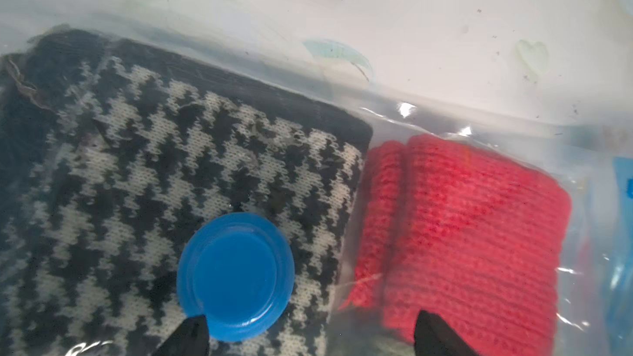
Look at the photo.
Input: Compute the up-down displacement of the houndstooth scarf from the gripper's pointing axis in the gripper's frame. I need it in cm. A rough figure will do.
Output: Up: 3cm.
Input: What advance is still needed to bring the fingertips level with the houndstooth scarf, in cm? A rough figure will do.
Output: Roughly 6cm.
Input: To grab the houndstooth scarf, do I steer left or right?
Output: Left.
